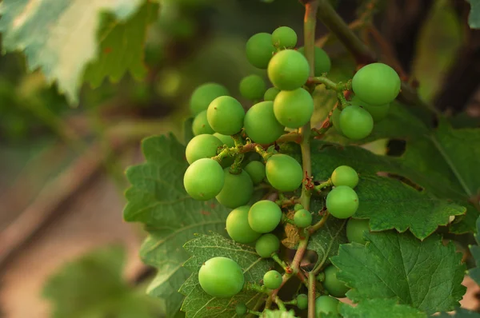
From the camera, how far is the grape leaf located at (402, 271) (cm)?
Around 26.7 centimetres.
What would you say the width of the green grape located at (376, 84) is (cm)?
Around 1.3 centimetres.
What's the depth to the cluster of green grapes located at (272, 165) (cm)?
Around 26.1 centimetres.
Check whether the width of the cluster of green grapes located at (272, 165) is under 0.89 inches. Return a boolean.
False
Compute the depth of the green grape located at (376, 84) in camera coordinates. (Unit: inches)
Around 10.0 inches.
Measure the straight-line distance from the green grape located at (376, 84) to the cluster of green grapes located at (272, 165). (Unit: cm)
Around 4.1 centimetres.
